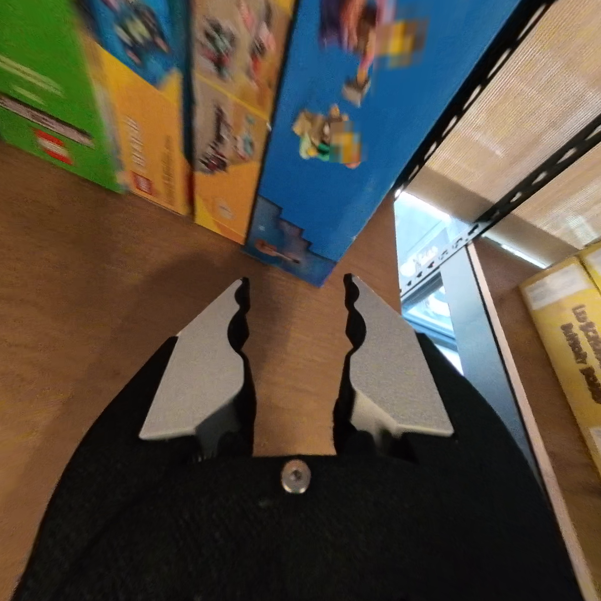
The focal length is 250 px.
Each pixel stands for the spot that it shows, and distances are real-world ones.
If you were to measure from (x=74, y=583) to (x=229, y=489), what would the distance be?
0.024 metres

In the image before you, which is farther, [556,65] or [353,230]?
[556,65]

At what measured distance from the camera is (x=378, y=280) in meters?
0.266

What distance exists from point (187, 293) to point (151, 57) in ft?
0.439

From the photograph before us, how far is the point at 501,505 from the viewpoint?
0.049 metres

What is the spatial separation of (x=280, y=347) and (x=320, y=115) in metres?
0.143

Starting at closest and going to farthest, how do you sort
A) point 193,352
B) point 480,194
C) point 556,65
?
1. point 193,352
2. point 556,65
3. point 480,194

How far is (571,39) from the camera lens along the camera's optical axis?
24.9 cm

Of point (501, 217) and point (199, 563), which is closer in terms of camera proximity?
point (199, 563)

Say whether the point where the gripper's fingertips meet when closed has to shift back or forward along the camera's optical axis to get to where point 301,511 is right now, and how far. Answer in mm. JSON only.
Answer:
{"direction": "back", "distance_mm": 108}

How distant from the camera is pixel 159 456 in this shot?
5.7 cm

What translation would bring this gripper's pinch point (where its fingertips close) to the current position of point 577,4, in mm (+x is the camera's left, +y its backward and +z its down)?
(-256, -79, -259)

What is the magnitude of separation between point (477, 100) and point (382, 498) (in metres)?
0.416

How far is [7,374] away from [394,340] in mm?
186

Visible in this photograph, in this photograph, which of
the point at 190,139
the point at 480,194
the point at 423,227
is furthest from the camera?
the point at 423,227

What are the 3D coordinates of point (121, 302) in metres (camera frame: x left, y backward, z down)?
(0.116, -0.164, 0.001)

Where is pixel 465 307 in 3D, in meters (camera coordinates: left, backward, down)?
(-0.238, -0.363, 0.010)

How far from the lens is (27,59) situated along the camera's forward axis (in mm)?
142

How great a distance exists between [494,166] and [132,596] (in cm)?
48.4

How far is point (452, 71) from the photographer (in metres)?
0.102

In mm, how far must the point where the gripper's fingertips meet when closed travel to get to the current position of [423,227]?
369

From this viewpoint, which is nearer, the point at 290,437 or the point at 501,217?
the point at 290,437

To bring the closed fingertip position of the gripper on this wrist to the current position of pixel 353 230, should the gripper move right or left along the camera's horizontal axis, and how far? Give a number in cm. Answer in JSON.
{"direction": "right", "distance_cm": 3.8}

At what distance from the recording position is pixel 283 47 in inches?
4.58

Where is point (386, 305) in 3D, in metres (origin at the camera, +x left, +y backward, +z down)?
(-0.036, -0.107, 0.002)

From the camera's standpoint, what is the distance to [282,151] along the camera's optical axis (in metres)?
0.147

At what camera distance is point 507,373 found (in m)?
0.280
